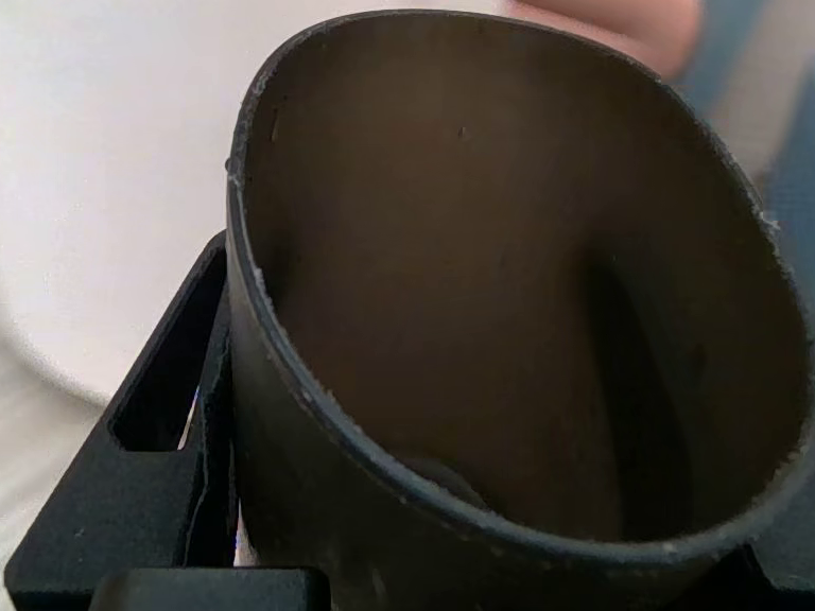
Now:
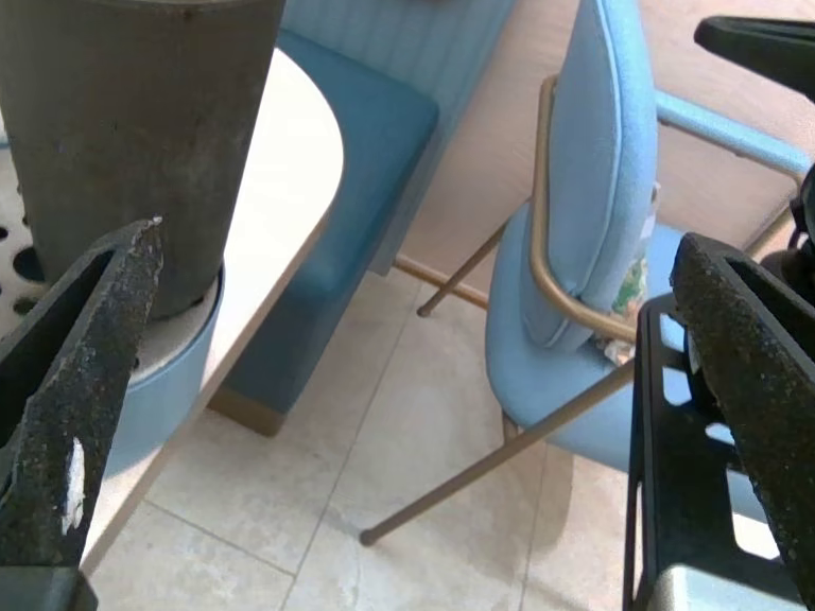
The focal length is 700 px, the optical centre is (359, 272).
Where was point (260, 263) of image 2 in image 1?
hidden
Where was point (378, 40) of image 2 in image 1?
hidden
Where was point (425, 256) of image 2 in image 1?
hidden
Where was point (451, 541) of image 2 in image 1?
out of view
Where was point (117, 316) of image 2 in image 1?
on the gripper
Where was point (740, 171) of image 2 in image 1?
out of view
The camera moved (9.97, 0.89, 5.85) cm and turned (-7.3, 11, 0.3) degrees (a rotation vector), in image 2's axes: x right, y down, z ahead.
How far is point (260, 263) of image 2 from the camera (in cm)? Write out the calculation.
Match in image 1: hidden, so can't triangulate
Depth ~ 36.2 cm
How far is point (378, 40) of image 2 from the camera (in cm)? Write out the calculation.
Match in image 1: hidden, so can't triangulate
Depth ~ 122.8 cm
